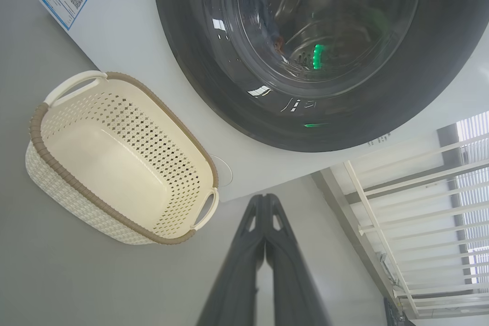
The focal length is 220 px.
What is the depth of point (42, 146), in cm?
25.1
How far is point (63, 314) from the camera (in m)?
0.305
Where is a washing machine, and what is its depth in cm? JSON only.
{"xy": [127, 41], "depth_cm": 40.6}
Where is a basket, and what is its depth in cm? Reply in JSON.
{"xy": [127, 120], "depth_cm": 44.6}
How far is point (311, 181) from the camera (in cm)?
148.1
